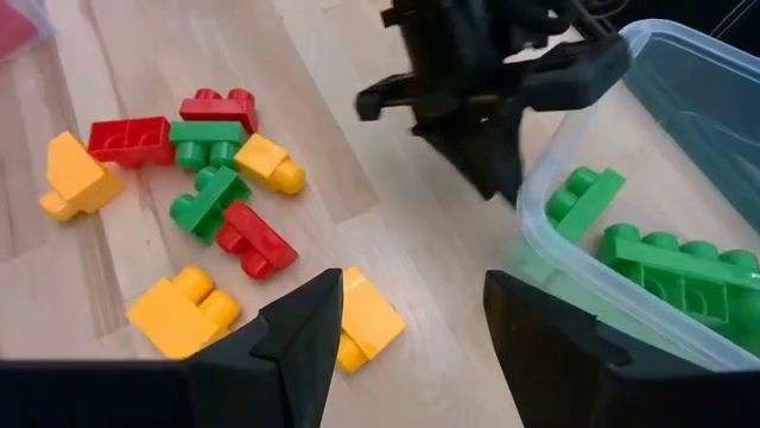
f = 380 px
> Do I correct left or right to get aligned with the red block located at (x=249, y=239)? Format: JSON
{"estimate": "left"}
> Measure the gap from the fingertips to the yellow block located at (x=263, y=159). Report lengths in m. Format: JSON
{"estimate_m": 0.263}
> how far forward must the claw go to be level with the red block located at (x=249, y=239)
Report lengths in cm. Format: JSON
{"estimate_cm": 18.7}
